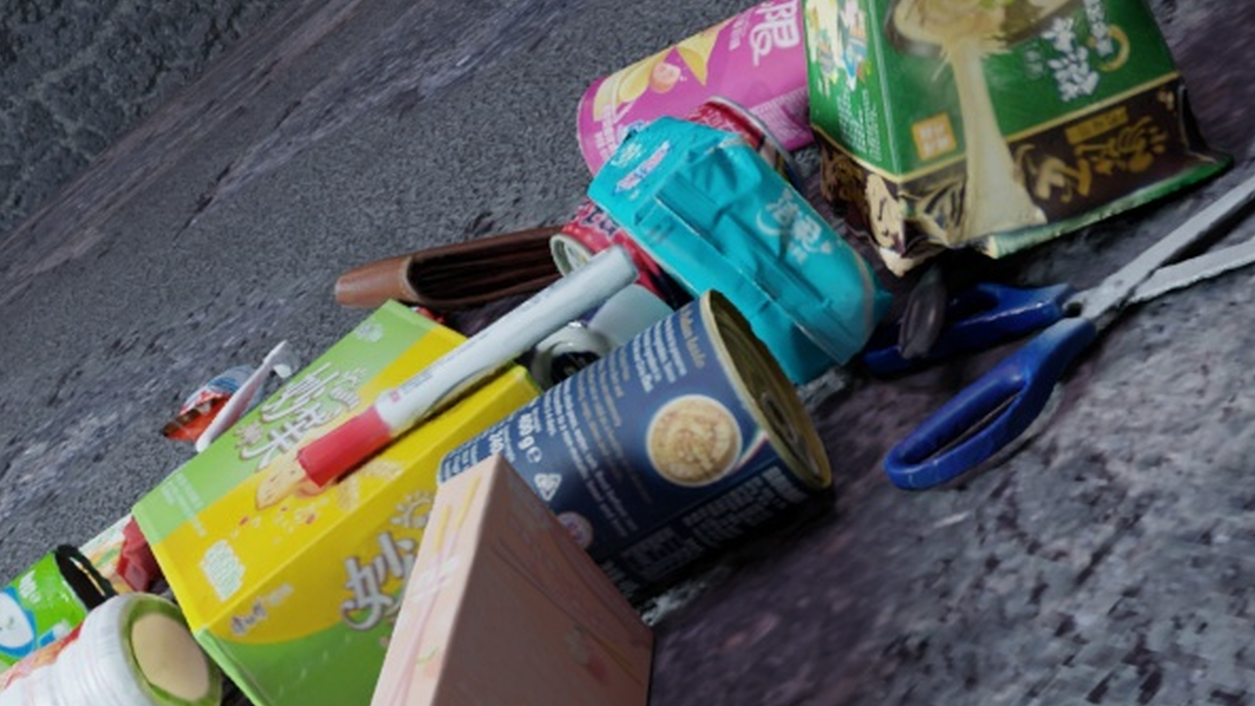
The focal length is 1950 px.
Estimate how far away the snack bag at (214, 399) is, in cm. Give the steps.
Edge pixels: (169, 439), (274, 370)
Physical size ≈ 6.9 cm
Apparent size = √((274 − 169)² + (439 − 370)²) = 126 px
Distance from the camera = focal length × physical size ÷ apparent size = 1950 × 6.9 ÷ 126 = 106.8 cm
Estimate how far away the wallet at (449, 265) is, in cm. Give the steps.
Edge pixels: (336, 301), (554, 257)
Physical size ≈ 10.6 cm
Apparent size = √((554 − 336)² + (301 − 257)²) = 222 px
Distance from the camera = focal length × physical size ÷ apparent size = 1950 × 10.6 ÷ 222 = 93.1 cm
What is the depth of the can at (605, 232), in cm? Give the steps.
Edge pixels: (722, 96), (566, 270)
Physical size ≈ 10.0 cm
Apparent size = √((722 − 566)² + (270 − 96)²) = 234 px
Distance from the camera = focal length × physical size ÷ apparent size = 1950 × 10.0 ÷ 234 = 83.3 cm
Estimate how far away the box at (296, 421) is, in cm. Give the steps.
Edge pixels: (137, 525), (427, 318)
Physical size ≈ 18.7 cm
Apparent size = √((427 − 137)² + (525 − 318)²) = 356 px
Distance from the camera = focal length × physical size ÷ apparent size = 1950 × 18.7 ÷ 356 = 102.4 cm
